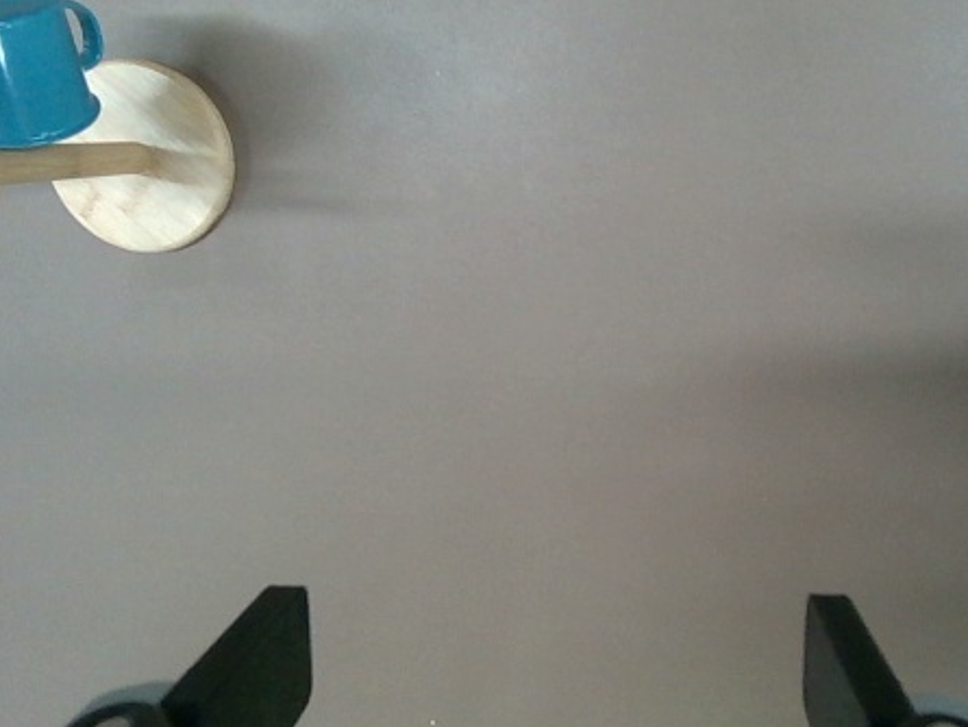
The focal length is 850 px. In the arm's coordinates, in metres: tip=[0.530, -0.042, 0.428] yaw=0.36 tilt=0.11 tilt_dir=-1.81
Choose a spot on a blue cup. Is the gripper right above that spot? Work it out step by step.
Blue cup: at (7, 64)
Spot straight below the gripper: (634, 303)
Offset right in the picture ~ -0.313 m
Offset up in the picture ~ 0.150 m
Picture right, in the arm's axes = (cos(yaw), sin(yaw)) = (cos(0.36), sin(0.36)) = (0.936, 0.352)
Picture up, in the arm's axes = (-sin(yaw), cos(yaw)) = (-0.352, 0.936)
Move = offset right * picture right + offset up * picture up = -0.313 * (0.936, 0.352) + 0.150 * (-0.352, 0.936) = (-0.346, 0.030) m
Goal = tip + move = (0.530, -0.042) + (-0.346, 0.030) = (0.184, -0.012) m
Distance to move = sqrt((-0.346)**2 + 0.030**2) = 0.347 m
Lined up (within 0.02 m)? 0.347 >= 0.02, so no
